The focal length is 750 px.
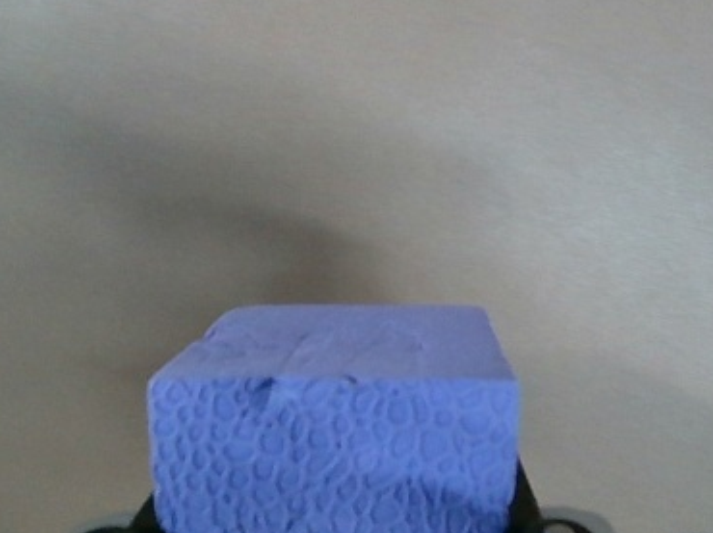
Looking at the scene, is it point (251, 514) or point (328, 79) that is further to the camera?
point (328, 79)

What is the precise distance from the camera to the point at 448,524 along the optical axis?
0.116 m

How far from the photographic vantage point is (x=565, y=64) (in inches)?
9.61

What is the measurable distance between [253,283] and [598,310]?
0.119 meters

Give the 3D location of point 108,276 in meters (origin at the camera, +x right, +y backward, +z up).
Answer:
(-0.087, -0.269, -0.003)

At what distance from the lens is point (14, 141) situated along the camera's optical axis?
0.267 m

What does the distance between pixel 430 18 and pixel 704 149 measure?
0.338 feet

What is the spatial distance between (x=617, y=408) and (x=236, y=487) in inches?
6.97

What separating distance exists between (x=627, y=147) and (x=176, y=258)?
16.0 centimetres

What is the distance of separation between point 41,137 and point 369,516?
20.6 cm

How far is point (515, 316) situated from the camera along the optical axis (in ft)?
0.840

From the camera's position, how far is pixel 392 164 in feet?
0.834

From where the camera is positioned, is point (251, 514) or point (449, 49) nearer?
point (251, 514)

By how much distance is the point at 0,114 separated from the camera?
0.872 ft

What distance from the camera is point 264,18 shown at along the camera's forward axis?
0.252 metres

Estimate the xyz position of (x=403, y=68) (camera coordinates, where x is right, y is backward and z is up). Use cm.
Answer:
(1.6, -25.0, 6.8)

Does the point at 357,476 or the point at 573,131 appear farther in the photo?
the point at 573,131

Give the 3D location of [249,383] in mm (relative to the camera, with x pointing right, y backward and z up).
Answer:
(-16, -113, -17)

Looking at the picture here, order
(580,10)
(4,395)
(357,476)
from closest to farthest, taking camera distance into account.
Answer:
(357,476)
(580,10)
(4,395)

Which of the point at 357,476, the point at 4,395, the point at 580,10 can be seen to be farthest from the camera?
the point at 4,395

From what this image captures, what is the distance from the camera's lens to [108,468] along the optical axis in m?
0.277

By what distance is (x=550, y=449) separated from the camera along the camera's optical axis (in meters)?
0.260
